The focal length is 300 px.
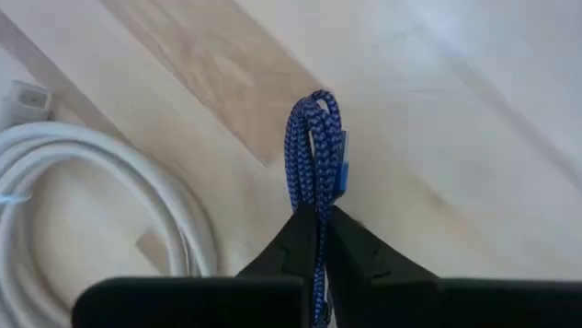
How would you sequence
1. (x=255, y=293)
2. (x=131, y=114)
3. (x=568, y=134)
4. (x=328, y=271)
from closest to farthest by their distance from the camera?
(x=255, y=293)
(x=328, y=271)
(x=568, y=134)
(x=131, y=114)

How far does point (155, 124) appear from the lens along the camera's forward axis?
0.518ft

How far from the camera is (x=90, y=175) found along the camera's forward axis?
17.7 cm

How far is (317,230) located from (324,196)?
0.059 ft

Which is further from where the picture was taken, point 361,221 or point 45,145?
point 45,145

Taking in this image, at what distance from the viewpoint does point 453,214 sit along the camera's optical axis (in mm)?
128

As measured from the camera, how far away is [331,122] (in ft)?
0.35

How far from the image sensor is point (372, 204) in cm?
13.6

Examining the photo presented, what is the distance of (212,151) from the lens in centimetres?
15.2

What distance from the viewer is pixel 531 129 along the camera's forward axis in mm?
114

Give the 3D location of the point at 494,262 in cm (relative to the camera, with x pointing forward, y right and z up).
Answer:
(12.8, 8.8, -4.2)

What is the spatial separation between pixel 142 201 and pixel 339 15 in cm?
13.7

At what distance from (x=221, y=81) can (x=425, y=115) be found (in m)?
0.09

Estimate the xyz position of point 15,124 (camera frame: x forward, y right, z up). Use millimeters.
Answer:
(176, -163, 23)

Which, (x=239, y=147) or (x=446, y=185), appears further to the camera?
(x=239, y=147)

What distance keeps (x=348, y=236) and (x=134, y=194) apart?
0.447ft

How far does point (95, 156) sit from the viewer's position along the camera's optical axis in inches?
6.36

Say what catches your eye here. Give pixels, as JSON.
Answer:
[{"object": "blue braided USB cable", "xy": [316, 149]}]
